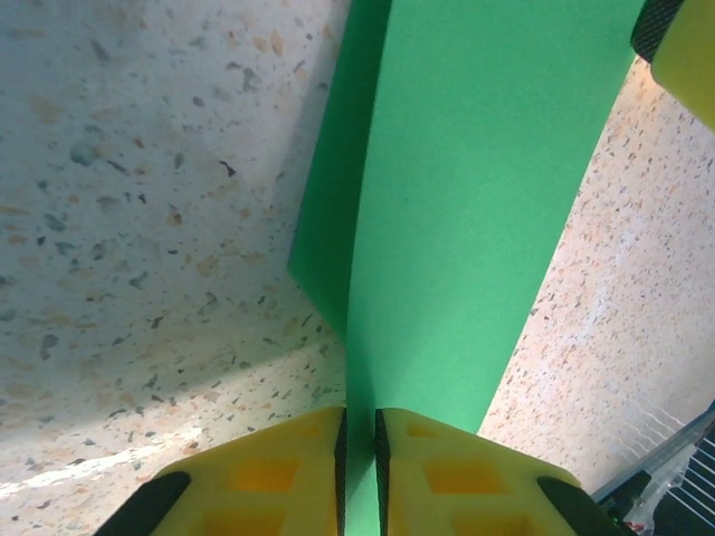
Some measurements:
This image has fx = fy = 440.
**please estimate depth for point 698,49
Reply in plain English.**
Seen from the camera, point 698,49 lies at a depth of 73 millimetres.

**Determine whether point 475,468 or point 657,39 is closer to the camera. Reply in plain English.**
Between point 475,468 and point 657,39, the lens is nearest to point 475,468.

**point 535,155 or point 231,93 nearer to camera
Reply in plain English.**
When point 535,155 and point 231,93 are compared by distance to the camera, the closer is point 231,93.

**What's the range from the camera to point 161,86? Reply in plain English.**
The z-distance from the camera to point 161,86 is 65 millimetres.

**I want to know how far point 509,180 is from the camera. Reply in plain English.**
The estimated depth of point 509,180 from the camera is 116 millimetres.

